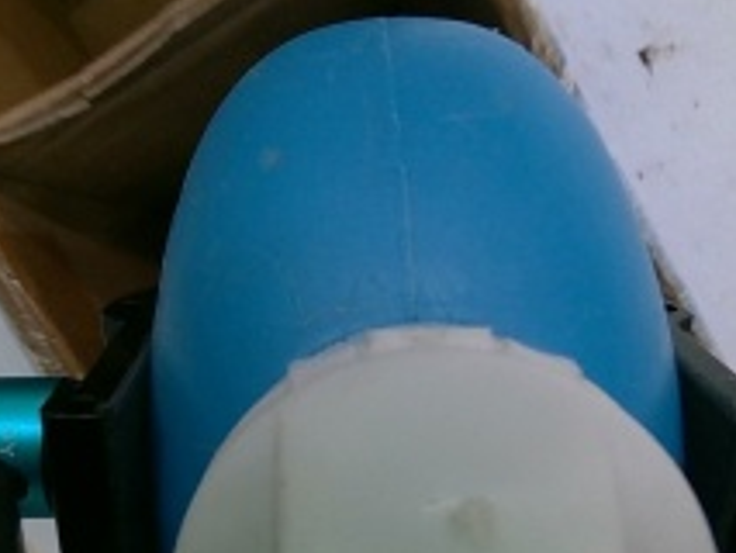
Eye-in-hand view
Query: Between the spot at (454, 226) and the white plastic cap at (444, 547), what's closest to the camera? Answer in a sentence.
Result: When the spot at (454, 226) and the white plastic cap at (444, 547) are compared by distance to the camera, the closer is the white plastic cap at (444, 547).
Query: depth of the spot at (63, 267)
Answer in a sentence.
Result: Measured from the camera, the spot at (63, 267) is 5.6 inches away.
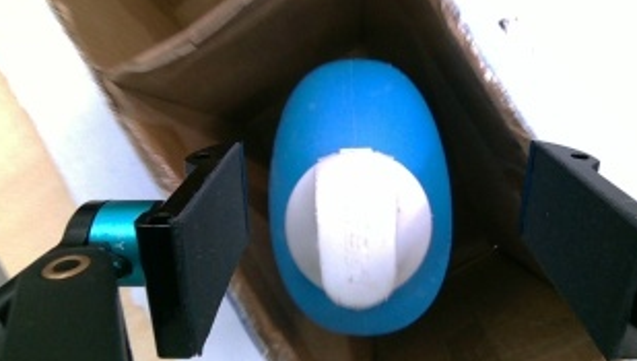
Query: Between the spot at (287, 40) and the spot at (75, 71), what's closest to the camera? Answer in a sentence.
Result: When the spot at (287, 40) and the spot at (75, 71) are compared by distance to the camera, the closer is the spot at (287, 40).
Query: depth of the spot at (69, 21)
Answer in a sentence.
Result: Measured from the camera, the spot at (69, 21) is 5.2 inches away.
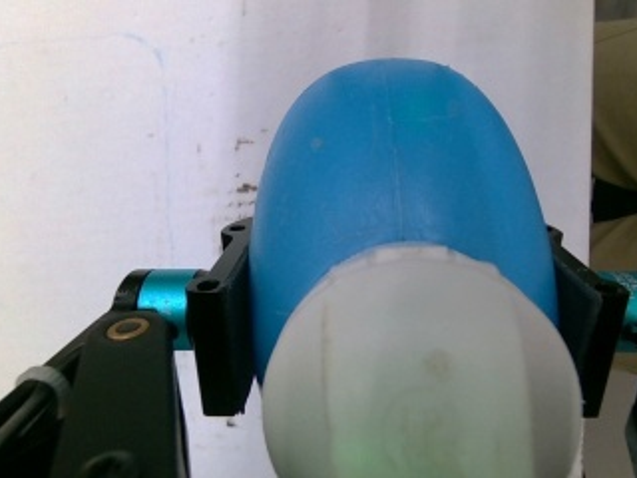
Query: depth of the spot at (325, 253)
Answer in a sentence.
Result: Measured from the camera, the spot at (325, 253) is 3.1 inches away.
